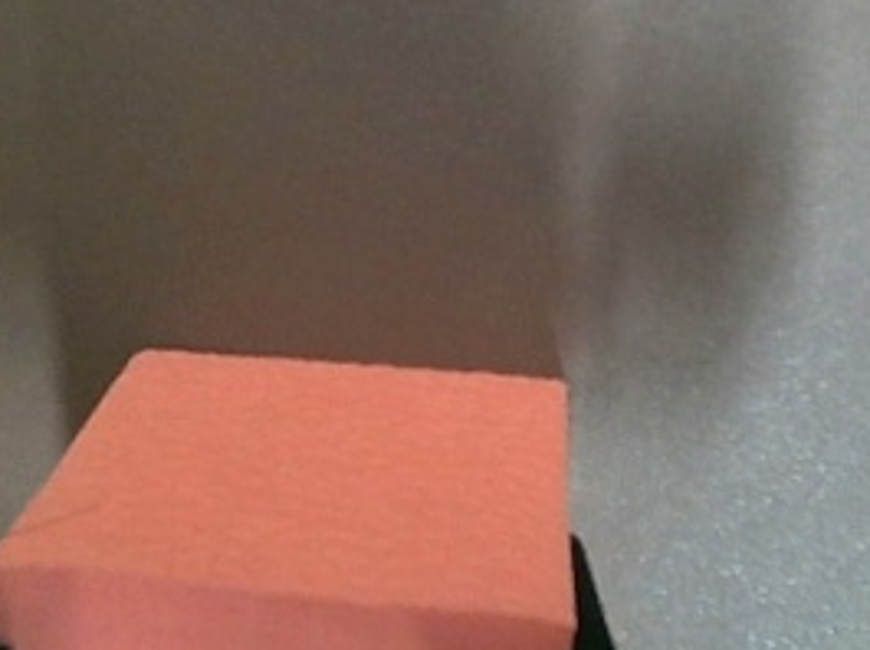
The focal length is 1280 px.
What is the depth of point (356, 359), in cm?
17.5
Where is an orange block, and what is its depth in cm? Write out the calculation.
Location: (287, 589)
Edges: (8, 641), (569, 641)
Apparent size = 569 - 8 = 561 px
Real size ≈ 5.6 cm
Depth = focal length × real size / apparent size = 1280 × 5.6 / 561 = 12.8 cm
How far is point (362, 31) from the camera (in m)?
0.166
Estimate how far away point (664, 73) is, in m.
0.162
